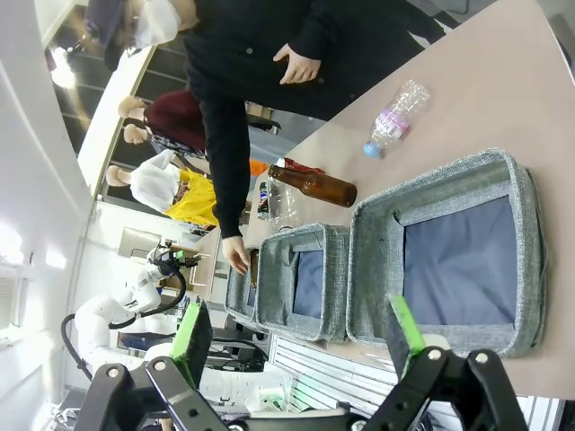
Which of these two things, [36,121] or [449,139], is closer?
[449,139]

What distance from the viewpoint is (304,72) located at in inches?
27.73

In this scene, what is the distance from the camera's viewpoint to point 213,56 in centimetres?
72.7

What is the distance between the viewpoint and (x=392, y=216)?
1.755ft

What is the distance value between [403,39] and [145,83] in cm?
672.5

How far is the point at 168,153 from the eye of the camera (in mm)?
2778

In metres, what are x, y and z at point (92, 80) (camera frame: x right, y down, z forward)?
(-3.625, -2.621, 4.873)

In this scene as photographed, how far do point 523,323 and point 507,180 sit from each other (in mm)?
191

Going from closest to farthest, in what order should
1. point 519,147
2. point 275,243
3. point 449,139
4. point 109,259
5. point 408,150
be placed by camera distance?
point 519,147
point 449,139
point 408,150
point 275,243
point 109,259

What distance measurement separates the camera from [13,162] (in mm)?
2027

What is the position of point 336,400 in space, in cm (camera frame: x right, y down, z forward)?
(12.9, 47.9, 77.5)

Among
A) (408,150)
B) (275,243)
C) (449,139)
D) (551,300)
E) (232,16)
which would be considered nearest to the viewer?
(551,300)

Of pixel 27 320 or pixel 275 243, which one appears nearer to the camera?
pixel 275 243

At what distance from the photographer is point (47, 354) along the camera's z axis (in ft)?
11.202

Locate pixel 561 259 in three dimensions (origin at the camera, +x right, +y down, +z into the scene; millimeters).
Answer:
(306, 42, 270)

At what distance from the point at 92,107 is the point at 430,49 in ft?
20.181

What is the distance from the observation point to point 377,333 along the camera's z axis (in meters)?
0.482

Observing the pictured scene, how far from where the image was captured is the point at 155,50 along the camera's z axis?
6.023 metres

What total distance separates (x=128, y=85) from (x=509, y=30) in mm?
6854

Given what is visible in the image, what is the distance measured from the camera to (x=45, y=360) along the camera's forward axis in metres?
3.326

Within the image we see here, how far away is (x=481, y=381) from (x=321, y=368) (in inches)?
35.03

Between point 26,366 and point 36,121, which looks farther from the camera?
point 26,366

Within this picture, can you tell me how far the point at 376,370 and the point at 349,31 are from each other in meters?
0.807
